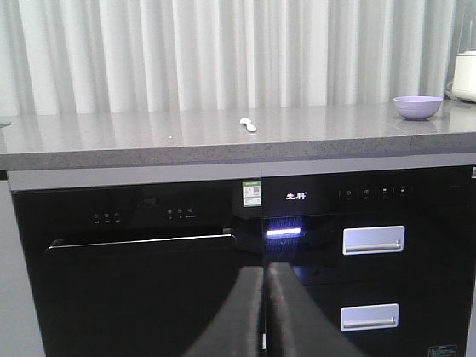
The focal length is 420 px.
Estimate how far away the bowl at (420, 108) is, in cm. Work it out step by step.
Real size ≈ 11.2 cm
Endpoints: (396, 108), (438, 108)
Size in pixels = 438 - 396 = 42 px
Distance from the camera = focal length * real size / size in pixels = 420 * 11.2 / 42 = 112.0 cm
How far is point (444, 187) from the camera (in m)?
1.081
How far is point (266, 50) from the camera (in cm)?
157.7
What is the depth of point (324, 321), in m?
0.083
